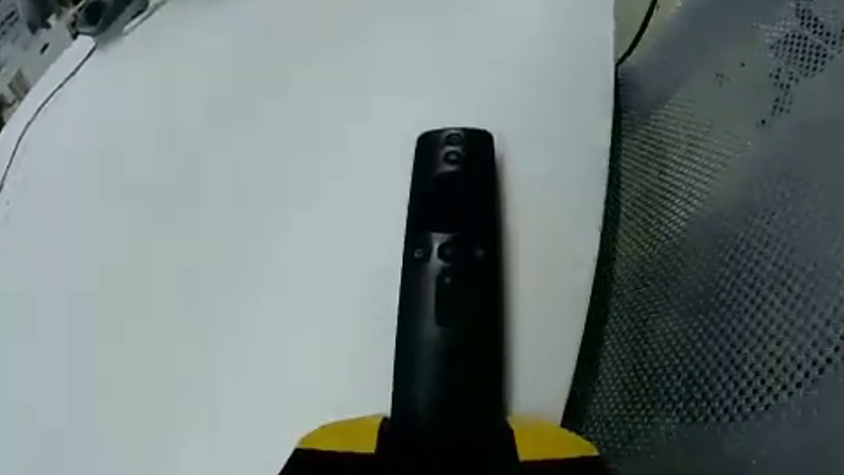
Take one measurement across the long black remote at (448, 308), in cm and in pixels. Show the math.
Real size ~ 3.5 cm
Opposite edges: (399, 308), (502, 308)
Size in the image = 502 - 399 = 103 px
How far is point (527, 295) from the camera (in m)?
0.148
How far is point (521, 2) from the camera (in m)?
0.270
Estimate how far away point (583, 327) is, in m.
0.141
